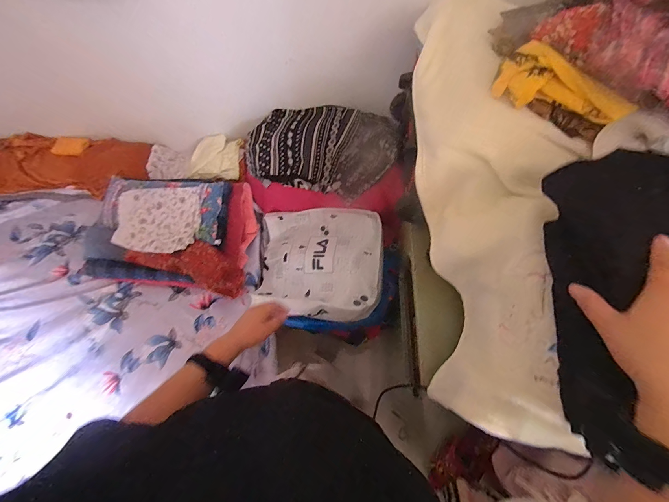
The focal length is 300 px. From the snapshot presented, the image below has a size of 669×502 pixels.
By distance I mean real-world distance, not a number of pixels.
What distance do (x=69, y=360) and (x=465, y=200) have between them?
1.248 metres

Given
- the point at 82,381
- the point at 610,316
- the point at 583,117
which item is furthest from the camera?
the point at 82,381

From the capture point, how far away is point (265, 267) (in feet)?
3.502

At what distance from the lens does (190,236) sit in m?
0.919

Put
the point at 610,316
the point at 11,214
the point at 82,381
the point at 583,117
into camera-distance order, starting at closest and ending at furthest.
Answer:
the point at 610,316 < the point at 583,117 < the point at 82,381 < the point at 11,214

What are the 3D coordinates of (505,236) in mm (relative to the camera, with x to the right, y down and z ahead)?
(275, -23, 478)

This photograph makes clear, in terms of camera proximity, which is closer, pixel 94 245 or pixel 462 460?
pixel 462 460

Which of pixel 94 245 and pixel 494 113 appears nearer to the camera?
pixel 494 113

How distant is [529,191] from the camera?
1.517ft

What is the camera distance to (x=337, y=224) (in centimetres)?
100.7

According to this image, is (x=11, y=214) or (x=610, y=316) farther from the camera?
(x=11, y=214)

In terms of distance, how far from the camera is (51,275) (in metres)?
1.058

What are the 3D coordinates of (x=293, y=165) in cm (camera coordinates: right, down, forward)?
(-12.3, -26.2, 90.5)

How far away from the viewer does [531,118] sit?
48.2cm

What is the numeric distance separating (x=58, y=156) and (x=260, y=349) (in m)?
1.060

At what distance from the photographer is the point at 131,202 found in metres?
0.947

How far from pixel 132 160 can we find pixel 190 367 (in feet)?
3.452

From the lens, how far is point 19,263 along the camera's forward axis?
42.15 inches

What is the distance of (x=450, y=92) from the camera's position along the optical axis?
1.788 ft

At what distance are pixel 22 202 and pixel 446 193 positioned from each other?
5.097ft

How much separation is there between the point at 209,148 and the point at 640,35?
1130mm

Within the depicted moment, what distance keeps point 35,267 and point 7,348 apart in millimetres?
281

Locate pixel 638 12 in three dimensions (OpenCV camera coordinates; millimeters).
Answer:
(413, -324, 404)
